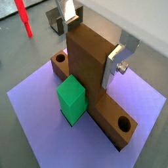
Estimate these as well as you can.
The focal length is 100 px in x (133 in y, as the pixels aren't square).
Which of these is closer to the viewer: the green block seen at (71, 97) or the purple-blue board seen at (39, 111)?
green block
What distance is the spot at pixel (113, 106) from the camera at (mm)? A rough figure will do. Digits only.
175
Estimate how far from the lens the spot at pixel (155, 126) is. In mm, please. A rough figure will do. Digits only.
233
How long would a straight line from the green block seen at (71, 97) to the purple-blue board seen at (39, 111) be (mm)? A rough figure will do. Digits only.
82
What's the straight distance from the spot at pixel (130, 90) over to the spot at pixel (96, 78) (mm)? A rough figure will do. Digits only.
115
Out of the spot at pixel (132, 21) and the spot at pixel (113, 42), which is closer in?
spot at pixel (132, 21)
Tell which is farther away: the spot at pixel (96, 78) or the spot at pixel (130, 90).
spot at pixel (130, 90)
